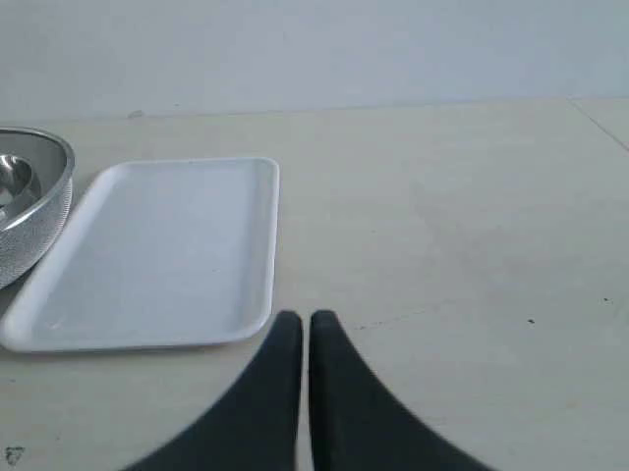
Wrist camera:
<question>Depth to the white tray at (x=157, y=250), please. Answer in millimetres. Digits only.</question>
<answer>436</answer>
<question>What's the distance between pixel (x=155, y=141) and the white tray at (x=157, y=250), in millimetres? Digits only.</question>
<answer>234</answer>
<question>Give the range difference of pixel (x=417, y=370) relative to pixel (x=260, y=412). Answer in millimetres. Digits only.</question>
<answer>247</answer>
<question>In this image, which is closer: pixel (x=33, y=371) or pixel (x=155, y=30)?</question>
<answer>pixel (x=33, y=371)</answer>
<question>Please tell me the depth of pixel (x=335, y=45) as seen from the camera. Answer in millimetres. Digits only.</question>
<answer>622</answer>
